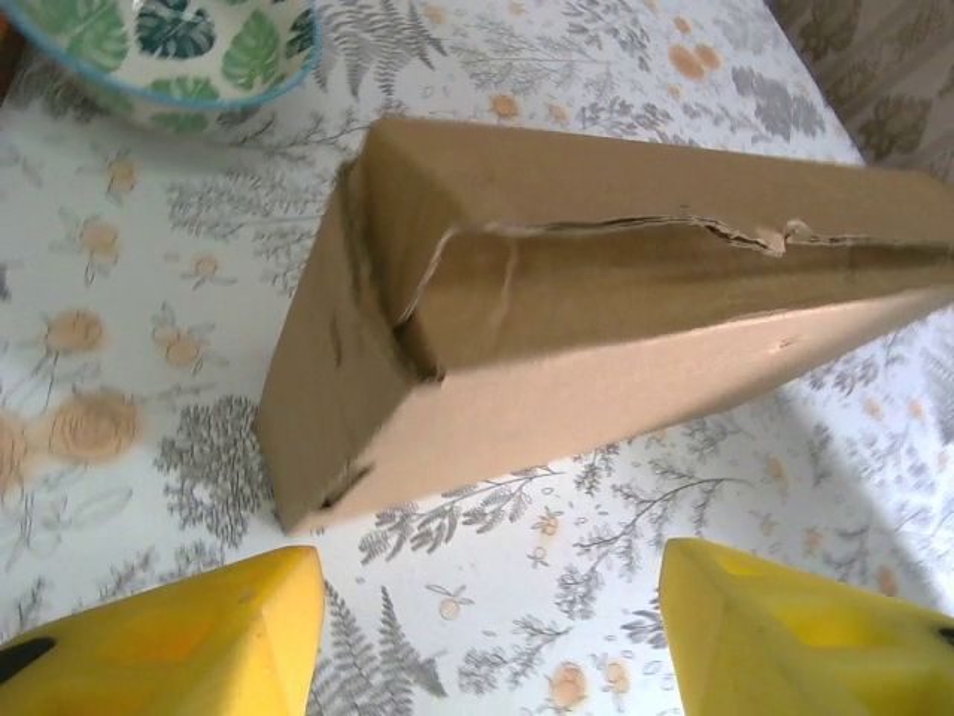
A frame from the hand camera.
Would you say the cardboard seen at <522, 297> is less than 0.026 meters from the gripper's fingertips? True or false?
false

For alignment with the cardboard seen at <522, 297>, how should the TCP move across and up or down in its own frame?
0.006 meters right; 0.030 meters up

